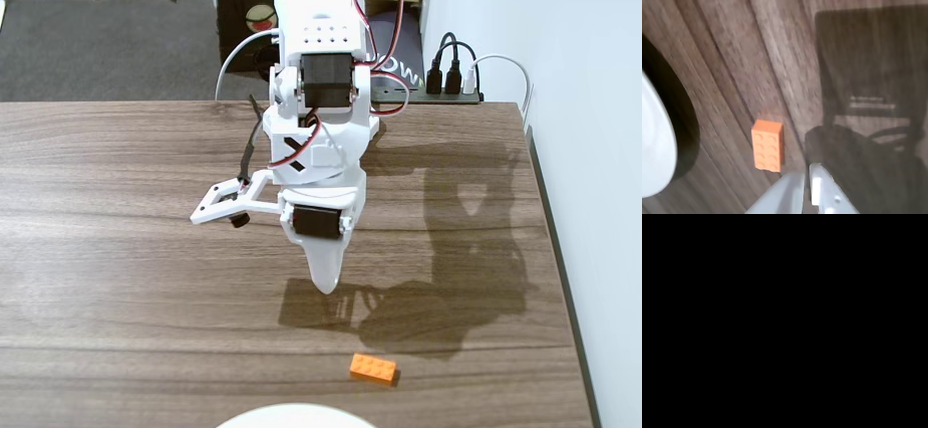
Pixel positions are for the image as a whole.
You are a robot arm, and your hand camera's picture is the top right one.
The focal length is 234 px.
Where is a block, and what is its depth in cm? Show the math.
Pixel: (767, 143)
Edge pixels: (752, 146), (783, 146)
Apparent span = 783 - 752 = 31 px
Physical span ≈ 2.0 cm
Depth = focal length · physical span / apparent span = 234 · 2.0 / 31 = 15.1 cm
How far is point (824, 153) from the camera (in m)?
0.16
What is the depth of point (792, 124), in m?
0.15
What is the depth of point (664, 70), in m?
0.16
